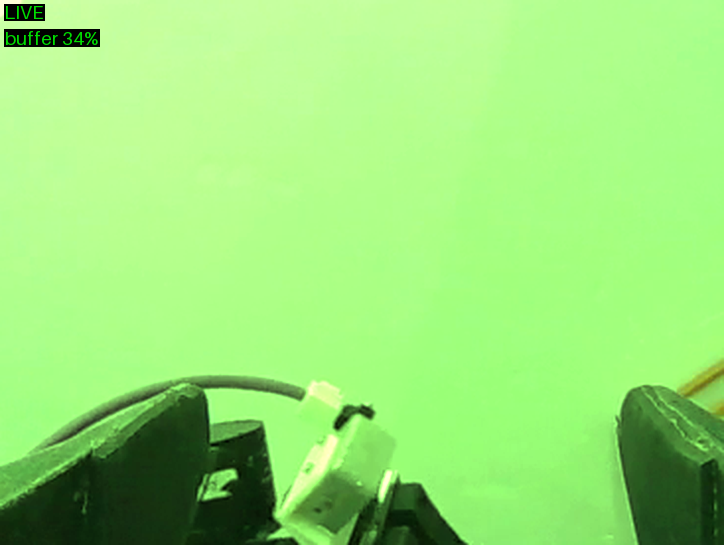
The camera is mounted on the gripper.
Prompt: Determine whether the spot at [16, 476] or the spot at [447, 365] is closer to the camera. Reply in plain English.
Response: Comparing how far the spot at [16, 476] and the spot at [447, 365] are from the camera, the nearer is the spot at [16, 476].

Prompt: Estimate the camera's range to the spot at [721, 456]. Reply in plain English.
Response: The spot at [721, 456] lies at roughly 9.7 cm from the camera.

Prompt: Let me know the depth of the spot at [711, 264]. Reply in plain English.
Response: The spot at [711, 264] appears at a camera distance of 71.7 cm.

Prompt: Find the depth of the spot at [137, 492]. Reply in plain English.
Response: The distance between the camera and the spot at [137, 492] comes out to 11.6 cm.

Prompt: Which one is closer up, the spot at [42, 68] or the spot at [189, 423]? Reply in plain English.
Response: Of the spot at [42, 68] and the spot at [189, 423], nearest the camera position is the spot at [189, 423].

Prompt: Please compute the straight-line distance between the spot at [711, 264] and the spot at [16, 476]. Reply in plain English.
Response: The segment joining the spot at [711, 264] and the spot at [16, 476] has a length of 72.6 cm.

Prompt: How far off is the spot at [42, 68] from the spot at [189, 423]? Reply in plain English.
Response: The spot at [189, 423] and the spot at [42, 68] are 69.7 cm apart.

